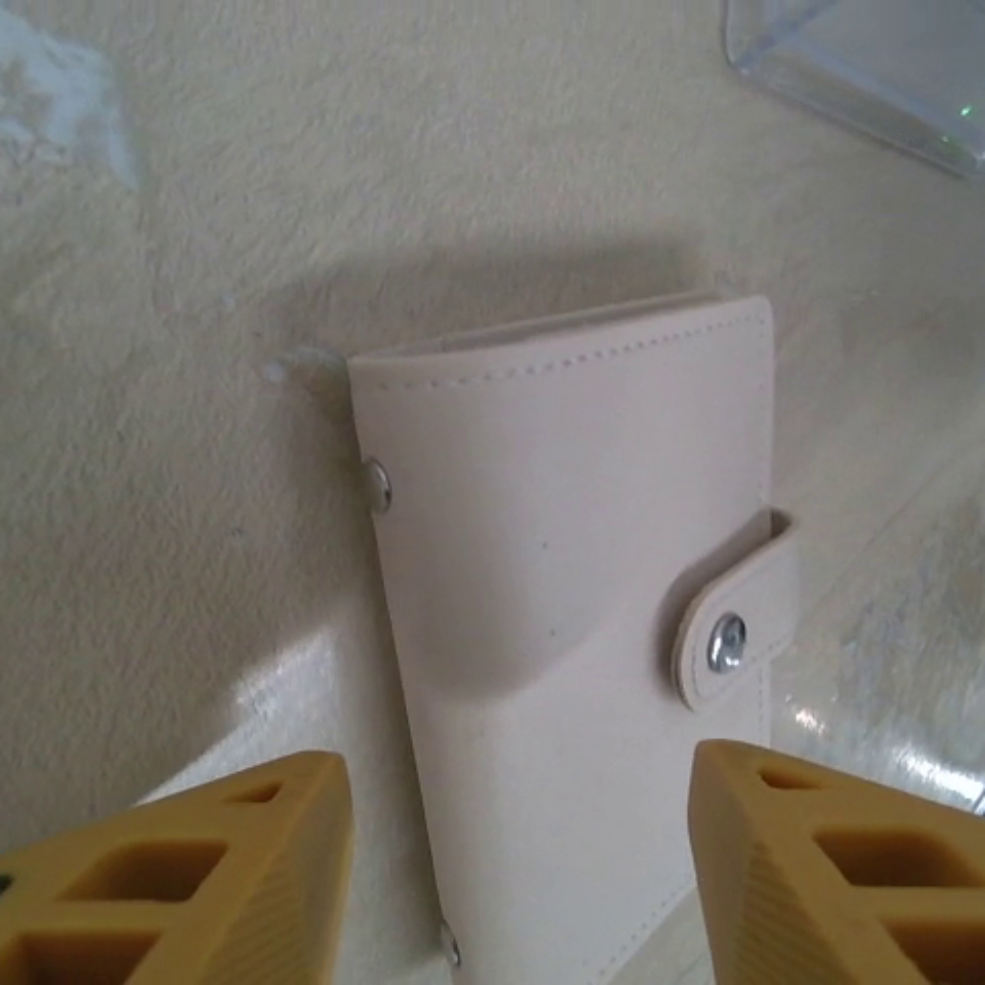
Can you tell me how I should move the hand, sideways, vertically and forward or back, to get to the beige snap wallet seen at (567,616)? In cm, please. Count right and down and forward as positive.
[0.7, -0.9, 2.1]
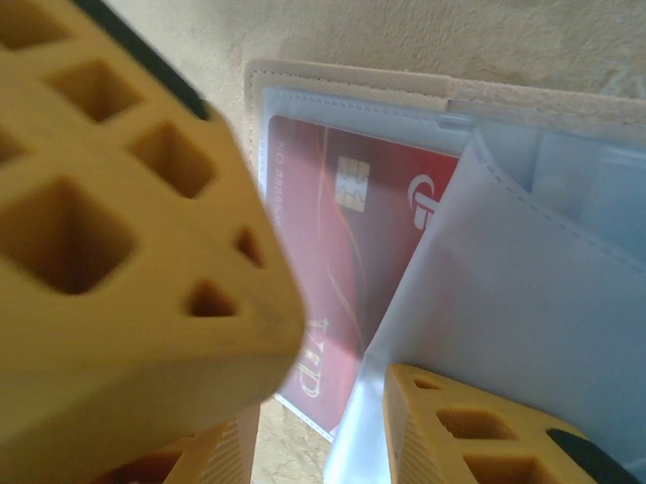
Can you tell me how I should move the hand, sideways, vertically and forward or back, to get to the red credit card seen at (338,253)? In cm, please. Positive means right and down and forward.
[0.4, -2.5, 1.9]
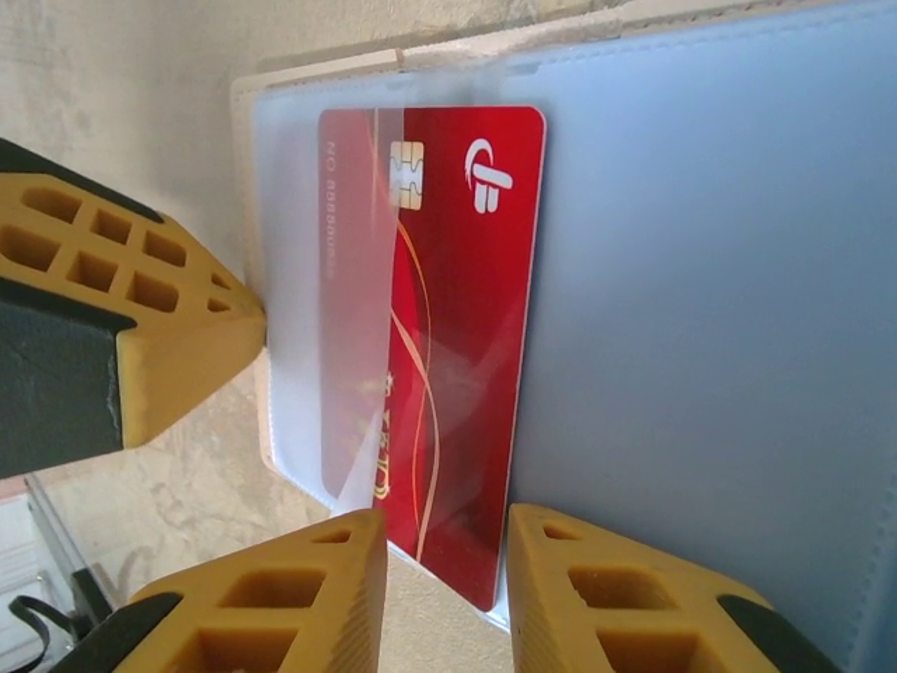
Can you tell me how I should move the hand, sideways, vertically and forward or back, to get to the card holder seen at (673,352)? In cm, please. Count right and down and forward as positive.
[3.0, -3.7, -0.3]
